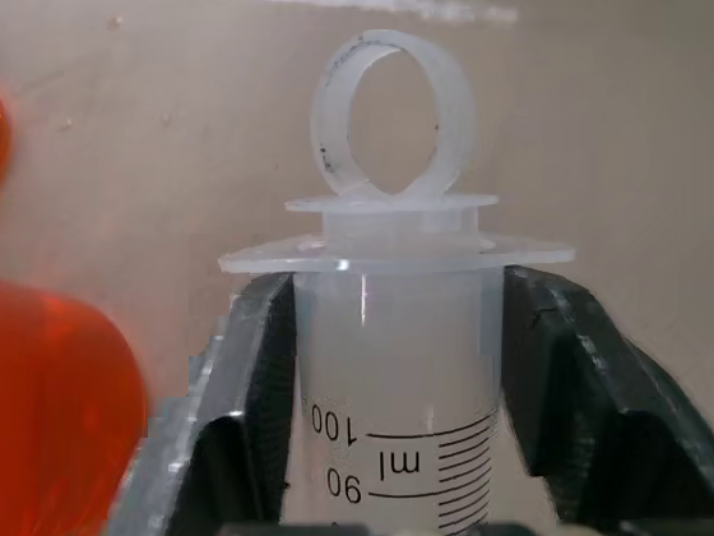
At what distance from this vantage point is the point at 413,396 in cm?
8.5

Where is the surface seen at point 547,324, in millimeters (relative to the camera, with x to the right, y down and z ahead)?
(27, 8, 74)

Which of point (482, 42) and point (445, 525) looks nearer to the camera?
point (445, 525)

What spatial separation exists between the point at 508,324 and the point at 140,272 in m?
0.120

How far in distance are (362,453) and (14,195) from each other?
16.6 cm

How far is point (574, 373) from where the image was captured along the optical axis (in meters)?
0.069

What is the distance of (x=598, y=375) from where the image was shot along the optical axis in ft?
0.211

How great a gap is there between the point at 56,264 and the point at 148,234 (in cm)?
3.7

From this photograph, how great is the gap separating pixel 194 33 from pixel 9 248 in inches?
3.96

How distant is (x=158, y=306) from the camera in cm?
15.7

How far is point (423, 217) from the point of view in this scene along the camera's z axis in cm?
8.3

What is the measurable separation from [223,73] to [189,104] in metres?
0.016

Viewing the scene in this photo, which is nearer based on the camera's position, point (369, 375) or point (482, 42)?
point (369, 375)

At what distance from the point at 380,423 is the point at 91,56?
177 mm

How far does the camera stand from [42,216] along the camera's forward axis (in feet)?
0.575

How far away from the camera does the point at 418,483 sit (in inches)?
3.50

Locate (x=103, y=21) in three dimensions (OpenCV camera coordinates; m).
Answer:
(-0.096, -0.094, 0.187)

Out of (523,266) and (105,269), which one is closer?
(523,266)

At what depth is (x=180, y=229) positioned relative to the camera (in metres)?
0.160

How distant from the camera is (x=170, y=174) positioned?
0.545ft

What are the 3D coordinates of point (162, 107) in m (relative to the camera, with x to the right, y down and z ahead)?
(-0.067, -0.055, 0.172)
